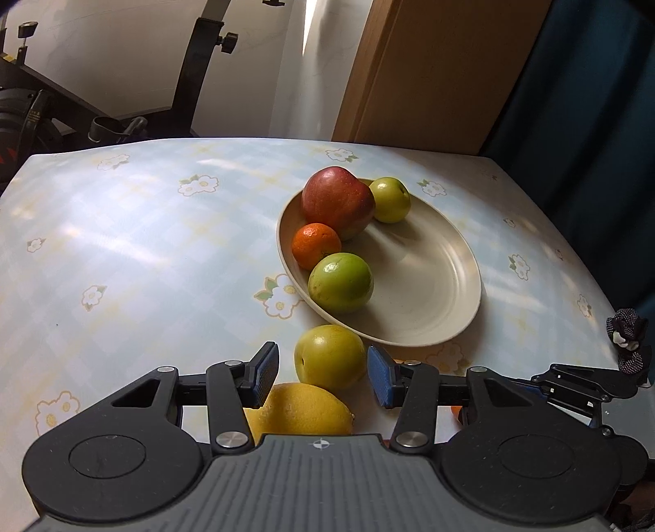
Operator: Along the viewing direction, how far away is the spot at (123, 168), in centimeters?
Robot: I'd estimate 30 cm.
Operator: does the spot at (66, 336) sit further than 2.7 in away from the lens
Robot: Yes.
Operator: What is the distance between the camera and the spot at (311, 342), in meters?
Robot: Roughly 0.18 m.
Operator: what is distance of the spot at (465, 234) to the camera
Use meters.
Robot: Estimated at 0.36 m.
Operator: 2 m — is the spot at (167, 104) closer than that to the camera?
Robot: Yes.
